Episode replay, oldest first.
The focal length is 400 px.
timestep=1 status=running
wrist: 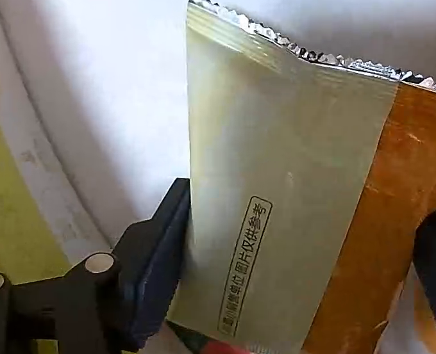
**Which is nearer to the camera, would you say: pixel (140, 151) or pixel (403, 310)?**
pixel (403, 310)

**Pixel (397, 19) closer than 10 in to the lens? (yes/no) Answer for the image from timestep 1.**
yes

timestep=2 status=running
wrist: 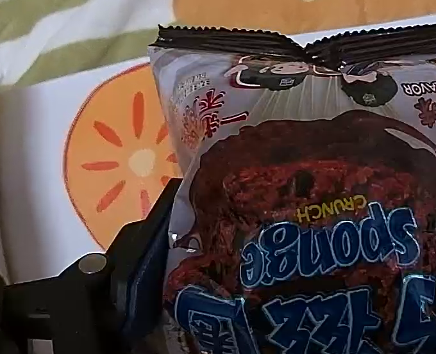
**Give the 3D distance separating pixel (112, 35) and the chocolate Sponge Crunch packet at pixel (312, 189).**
14.3 in

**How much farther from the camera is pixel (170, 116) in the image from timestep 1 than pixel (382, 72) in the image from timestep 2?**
2.1 in

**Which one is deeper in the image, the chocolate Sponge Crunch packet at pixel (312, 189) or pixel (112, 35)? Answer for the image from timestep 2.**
pixel (112, 35)

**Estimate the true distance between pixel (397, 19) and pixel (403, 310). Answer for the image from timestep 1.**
4.1 in

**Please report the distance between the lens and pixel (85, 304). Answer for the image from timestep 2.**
3.0 in

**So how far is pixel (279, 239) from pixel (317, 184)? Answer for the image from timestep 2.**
0.6 in

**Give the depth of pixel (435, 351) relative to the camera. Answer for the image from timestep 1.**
4.9 in

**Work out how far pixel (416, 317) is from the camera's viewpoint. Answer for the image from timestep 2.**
2.8 in

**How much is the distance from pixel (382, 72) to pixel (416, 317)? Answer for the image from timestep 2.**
2.4 in

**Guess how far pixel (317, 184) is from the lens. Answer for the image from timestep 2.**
3.2 in

